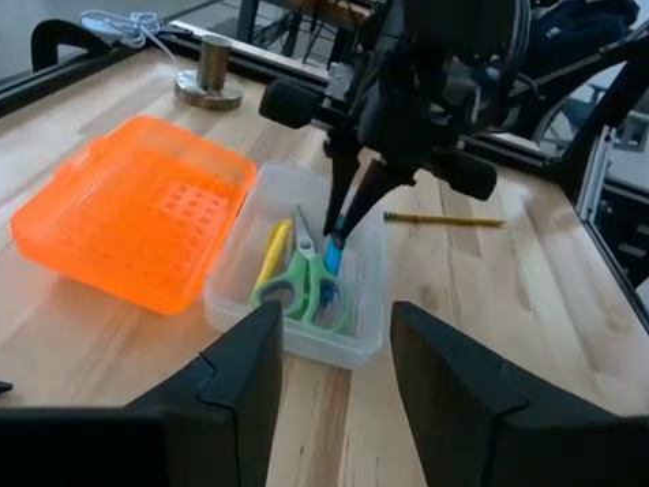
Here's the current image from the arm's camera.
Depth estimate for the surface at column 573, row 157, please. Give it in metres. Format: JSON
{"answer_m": 0.726}
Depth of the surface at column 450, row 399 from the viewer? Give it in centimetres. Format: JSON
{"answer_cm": 7.3}
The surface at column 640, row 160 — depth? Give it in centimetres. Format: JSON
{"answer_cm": 329.4}
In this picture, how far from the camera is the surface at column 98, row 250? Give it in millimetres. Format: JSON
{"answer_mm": 330}
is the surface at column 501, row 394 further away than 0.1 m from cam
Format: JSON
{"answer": false}
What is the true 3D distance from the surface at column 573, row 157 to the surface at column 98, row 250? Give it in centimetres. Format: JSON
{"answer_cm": 71.0}
